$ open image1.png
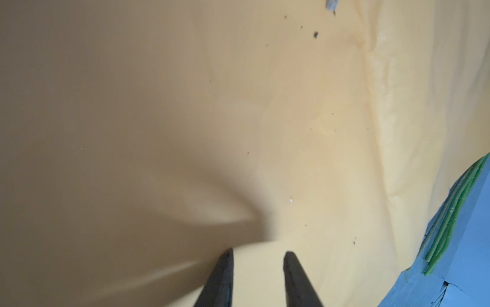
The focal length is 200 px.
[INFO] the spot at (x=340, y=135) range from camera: 11.5cm.
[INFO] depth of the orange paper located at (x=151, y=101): 6.6cm.
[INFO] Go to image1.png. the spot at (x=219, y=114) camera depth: 7.8cm.
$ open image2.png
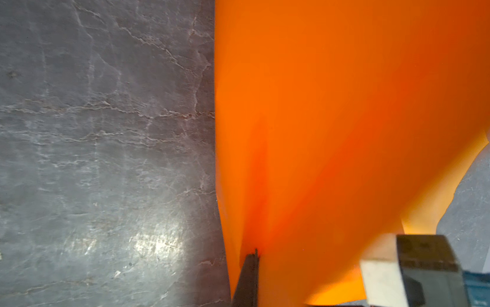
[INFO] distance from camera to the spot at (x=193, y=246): 18.3cm.
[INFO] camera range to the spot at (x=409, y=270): 9.7cm.
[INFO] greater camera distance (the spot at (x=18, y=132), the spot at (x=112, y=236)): The spot at (x=112, y=236).
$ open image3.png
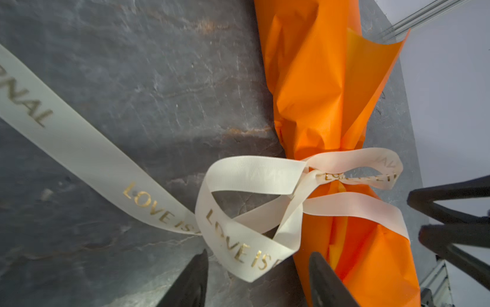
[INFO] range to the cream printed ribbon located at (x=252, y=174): 14.4cm.
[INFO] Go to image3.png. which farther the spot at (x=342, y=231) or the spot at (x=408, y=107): The spot at (x=408, y=107).
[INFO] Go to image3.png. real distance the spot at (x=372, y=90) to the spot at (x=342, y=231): 11.5cm.
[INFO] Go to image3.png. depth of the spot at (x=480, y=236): 11.2cm.
